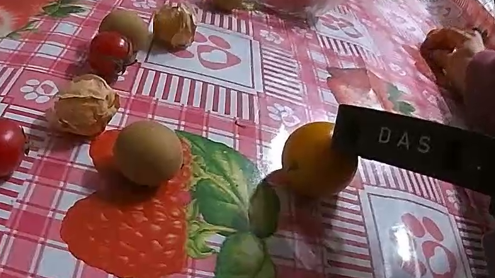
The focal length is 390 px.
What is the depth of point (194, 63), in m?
0.225
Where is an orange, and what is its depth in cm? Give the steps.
Position in the image: (316, 170)
Opposite edges: (293, 132), (334, 194)
Size in pixels = √((334 - 293)² + (194 - 132)²) = 74 px
Real size ≈ 3.3 cm
Distance from the camera = focal length × real size / size in pixels = 390 × 3.3 / 74 = 17.4 cm
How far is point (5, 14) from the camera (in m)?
0.219
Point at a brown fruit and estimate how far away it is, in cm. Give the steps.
Position in the image: (148, 151)
Opposite edges: (113, 153), (182, 153)
Size in pixels = 182 - 113 = 69 px
Real size ≈ 2.7 cm
Distance from the camera = focal length × real size / size in pixels = 390 × 2.7 / 69 = 15.3 cm
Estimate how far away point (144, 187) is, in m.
0.157
